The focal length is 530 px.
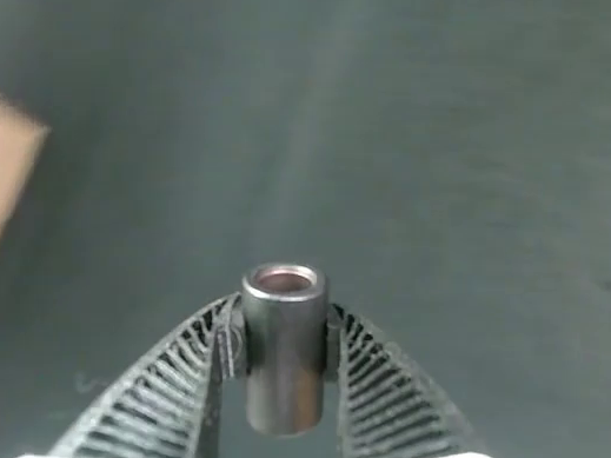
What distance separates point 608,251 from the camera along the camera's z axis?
0.29m

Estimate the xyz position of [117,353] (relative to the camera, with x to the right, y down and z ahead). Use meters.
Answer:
(-0.125, 0.083, 0.354)

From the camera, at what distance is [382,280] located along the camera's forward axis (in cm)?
31.9

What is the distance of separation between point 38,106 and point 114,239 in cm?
13.2

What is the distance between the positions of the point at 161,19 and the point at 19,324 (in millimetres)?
244

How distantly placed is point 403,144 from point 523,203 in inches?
3.05

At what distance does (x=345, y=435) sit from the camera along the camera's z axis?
8.9 centimetres

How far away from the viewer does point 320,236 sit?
334mm

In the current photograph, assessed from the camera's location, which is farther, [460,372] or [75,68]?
[75,68]

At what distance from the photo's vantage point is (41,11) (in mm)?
428

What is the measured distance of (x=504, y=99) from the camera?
0.32 metres

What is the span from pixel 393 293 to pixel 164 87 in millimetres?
219

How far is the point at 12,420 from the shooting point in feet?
1.20

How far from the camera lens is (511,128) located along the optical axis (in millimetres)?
317

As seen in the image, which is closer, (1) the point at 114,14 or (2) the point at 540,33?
(2) the point at 540,33

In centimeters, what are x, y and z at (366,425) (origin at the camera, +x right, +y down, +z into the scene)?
(1.0, 3.3, 9.1)

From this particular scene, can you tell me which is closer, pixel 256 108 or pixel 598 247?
pixel 598 247
